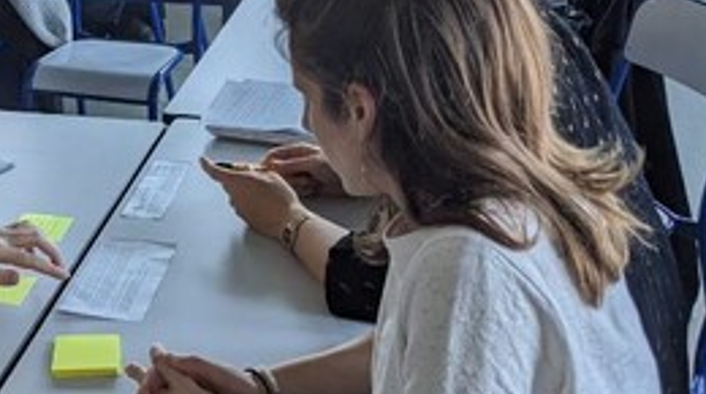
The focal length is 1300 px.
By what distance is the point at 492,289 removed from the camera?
102 cm

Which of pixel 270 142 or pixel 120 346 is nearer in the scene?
pixel 120 346

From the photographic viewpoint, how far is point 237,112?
216 centimetres

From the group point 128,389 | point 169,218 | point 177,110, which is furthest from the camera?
point 177,110

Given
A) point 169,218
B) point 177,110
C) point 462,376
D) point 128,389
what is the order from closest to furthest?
point 462,376 → point 128,389 → point 169,218 → point 177,110

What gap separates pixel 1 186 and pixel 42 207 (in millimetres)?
113

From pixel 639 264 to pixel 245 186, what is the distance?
1.98ft

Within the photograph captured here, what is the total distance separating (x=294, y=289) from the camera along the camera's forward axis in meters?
1.65

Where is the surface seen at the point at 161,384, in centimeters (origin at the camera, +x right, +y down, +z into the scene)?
(-20, 19, 133)

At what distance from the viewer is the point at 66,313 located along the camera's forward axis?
61.1 inches

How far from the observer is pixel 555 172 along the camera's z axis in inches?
43.6

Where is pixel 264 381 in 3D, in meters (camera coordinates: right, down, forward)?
(-0.09, 0.19, 1.37)

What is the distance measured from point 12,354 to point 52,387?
87 millimetres

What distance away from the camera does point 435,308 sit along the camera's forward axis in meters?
1.03

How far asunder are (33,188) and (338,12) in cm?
94

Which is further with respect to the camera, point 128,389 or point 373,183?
point 128,389

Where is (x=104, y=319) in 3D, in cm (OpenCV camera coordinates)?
(-30, 15, 154)

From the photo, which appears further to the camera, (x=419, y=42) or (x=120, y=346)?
(x=120, y=346)

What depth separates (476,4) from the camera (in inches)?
42.7

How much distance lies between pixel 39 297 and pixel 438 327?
72 centimetres

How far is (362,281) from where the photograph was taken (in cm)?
157

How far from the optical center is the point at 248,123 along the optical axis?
210cm

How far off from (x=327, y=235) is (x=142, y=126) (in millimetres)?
590
